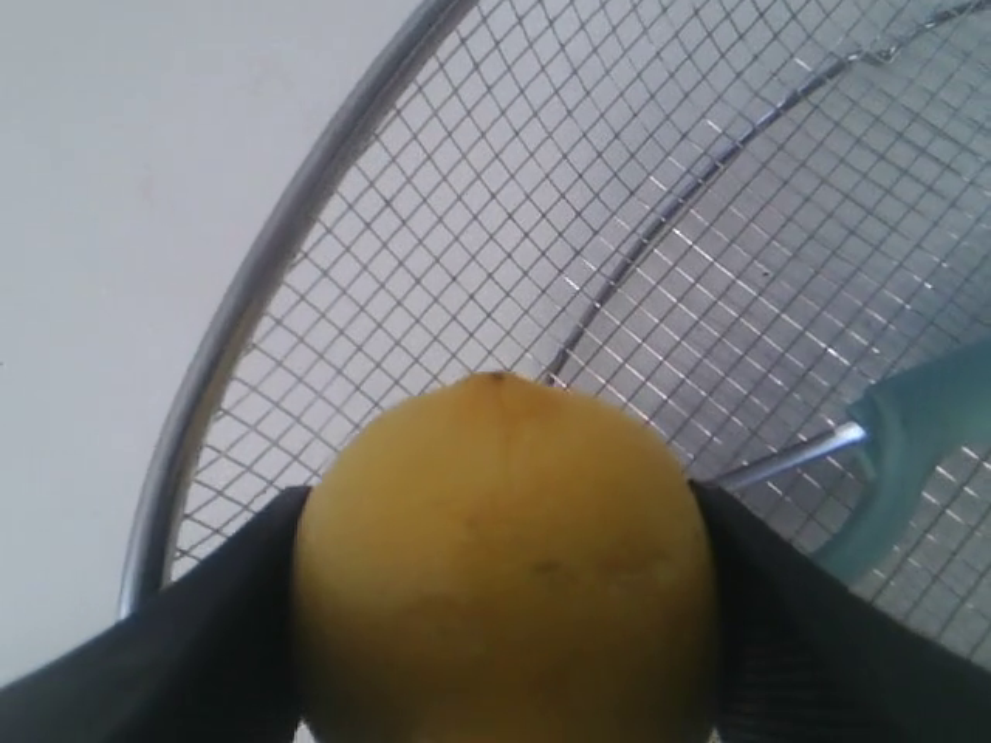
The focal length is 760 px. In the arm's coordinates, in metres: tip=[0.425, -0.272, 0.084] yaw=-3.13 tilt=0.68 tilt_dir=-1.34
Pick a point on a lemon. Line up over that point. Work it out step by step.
Lemon: at (505, 571)
Spot straight below the gripper: (504, 540)
Gap right in the picture ≈ 0.006 m
Gap up in the picture ≈ -0.004 m
Picture right, in the arm's axes = (cos(yaw), sin(yaw)) = (cos(-3.13), sin(-3.13)) = (-1.000, -0.012)
Picture up, in the arm's axes = (-sin(yaw), cos(yaw)) = (0.012, -1.000)
Move = gap right × picture right + gap up × picture up = 0.006 × (-1.000, -0.012) + (-0.004) × (0.012, -1.000) = (-0.006, 0.004) m
Goal = tip + move = (0.425, -0.272) + (-0.006, 0.004) = (0.419, -0.268) m
Distance to move = √((-0.006)² + 0.004²) = 0.007 m
Lined up already (within 0.02 m)? 0.007 < 0.02, so yes
